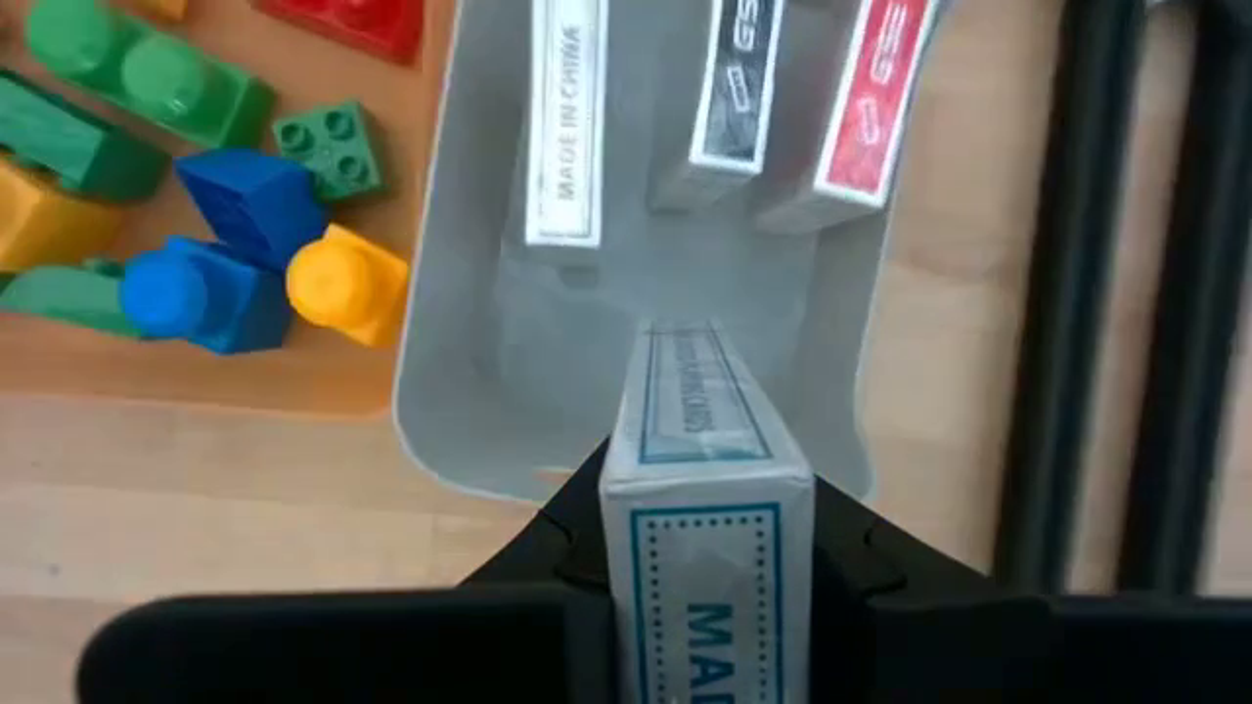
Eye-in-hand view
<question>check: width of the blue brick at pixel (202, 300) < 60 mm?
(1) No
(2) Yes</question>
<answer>(2) Yes</answer>
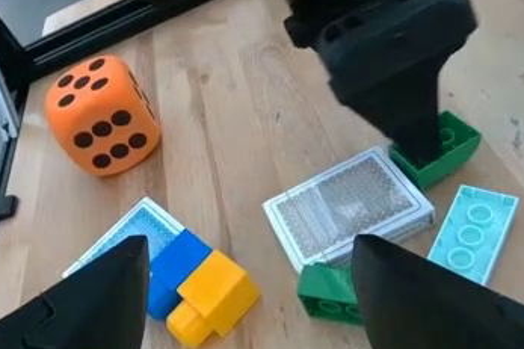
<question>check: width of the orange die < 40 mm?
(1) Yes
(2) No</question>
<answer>(2) No</answer>
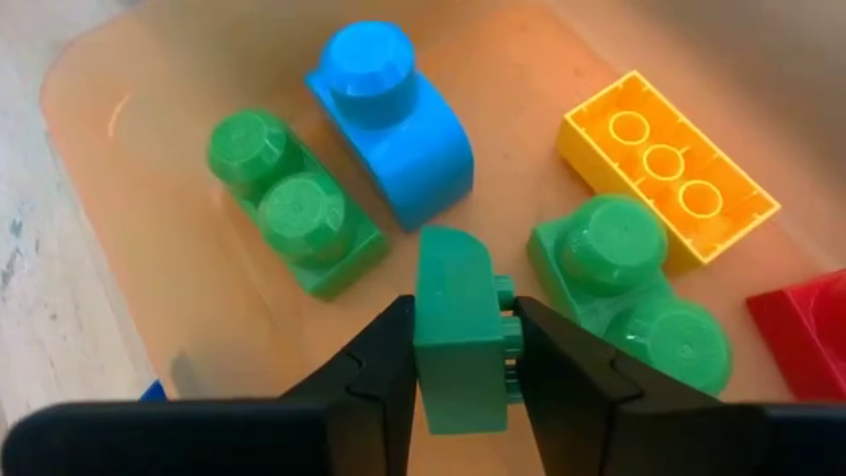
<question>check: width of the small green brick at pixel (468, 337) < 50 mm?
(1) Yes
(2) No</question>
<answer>(1) Yes</answer>
